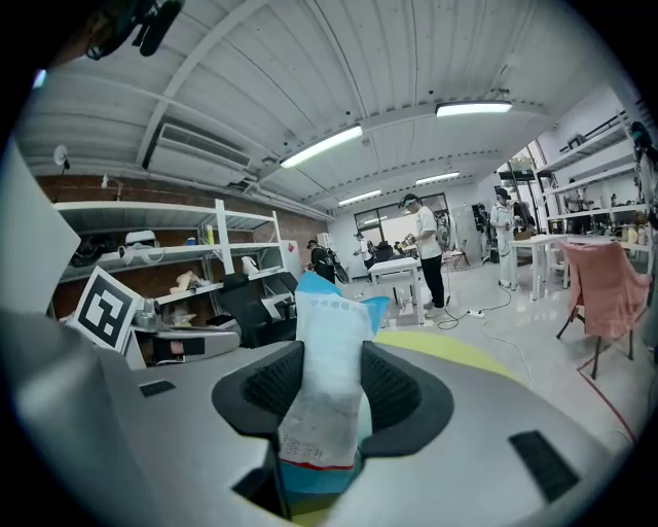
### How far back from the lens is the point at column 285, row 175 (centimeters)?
The depth is 314 centimeters.

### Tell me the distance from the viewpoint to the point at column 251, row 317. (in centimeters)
The camera is 154 centimeters from the point at column 251, row 317.

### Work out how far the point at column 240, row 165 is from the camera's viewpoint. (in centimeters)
The point at column 240, row 165 sits about 190 centimeters away.

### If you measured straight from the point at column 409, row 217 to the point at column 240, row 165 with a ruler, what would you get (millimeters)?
Best guess: 5213 millimeters.

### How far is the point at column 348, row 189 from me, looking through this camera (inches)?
168 inches or so.

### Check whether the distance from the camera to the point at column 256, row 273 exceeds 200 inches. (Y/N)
N

